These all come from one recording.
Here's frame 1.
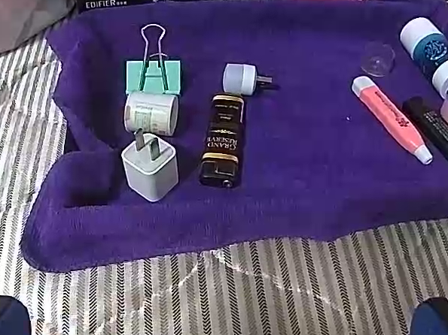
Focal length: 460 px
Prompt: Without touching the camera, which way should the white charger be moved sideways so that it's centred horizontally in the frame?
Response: right

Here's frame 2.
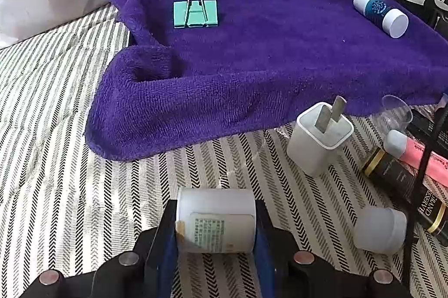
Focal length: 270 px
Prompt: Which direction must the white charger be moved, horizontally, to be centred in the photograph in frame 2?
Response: left

